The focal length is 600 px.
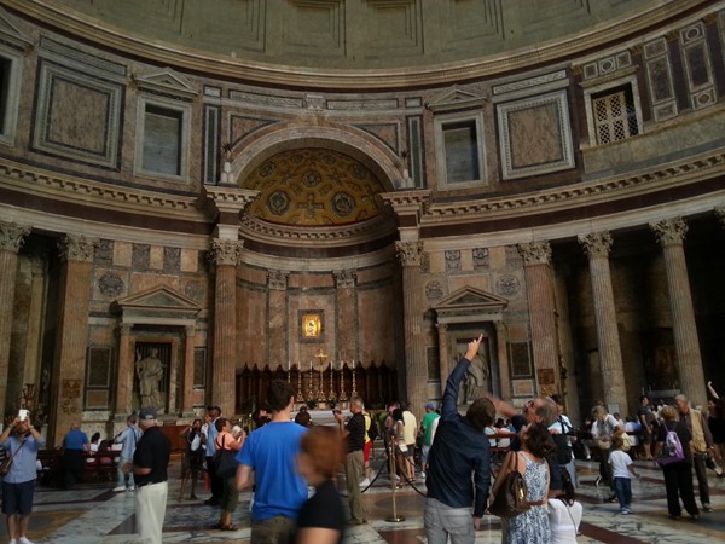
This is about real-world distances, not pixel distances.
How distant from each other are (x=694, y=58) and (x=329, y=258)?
14.8 m

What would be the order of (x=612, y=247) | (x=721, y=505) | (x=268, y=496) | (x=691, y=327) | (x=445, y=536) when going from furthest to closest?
(x=612, y=247) → (x=691, y=327) → (x=721, y=505) → (x=445, y=536) → (x=268, y=496)

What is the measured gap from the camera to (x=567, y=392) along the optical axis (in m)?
21.8

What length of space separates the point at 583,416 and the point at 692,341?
17.0 ft

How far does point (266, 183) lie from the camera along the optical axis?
78.5 feet

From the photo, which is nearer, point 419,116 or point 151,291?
point 151,291

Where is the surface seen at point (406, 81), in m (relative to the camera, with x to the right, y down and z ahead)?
(1.73, -7.45, 23.66)

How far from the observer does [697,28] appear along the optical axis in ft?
65.6

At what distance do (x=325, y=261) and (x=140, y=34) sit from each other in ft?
35.4

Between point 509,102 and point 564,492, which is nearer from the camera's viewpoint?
point 564,492

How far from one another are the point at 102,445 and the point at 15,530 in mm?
9001

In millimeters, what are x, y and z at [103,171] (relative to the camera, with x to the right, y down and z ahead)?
(-8581, -3340, 20016)

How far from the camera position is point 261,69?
2294 cm

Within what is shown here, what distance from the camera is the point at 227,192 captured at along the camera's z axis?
2053 cm

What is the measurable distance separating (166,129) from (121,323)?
736 cm

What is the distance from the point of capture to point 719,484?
35.6 feet

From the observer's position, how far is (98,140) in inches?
793

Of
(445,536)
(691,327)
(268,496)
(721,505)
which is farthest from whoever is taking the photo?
(691,327)

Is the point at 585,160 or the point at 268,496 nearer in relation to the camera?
the point at 268,496

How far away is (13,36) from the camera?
1867 cm

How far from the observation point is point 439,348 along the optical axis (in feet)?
69.1

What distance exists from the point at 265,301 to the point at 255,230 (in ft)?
9.27

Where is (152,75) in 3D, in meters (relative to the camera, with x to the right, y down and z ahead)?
(-7.43, -6.96, 21.42)
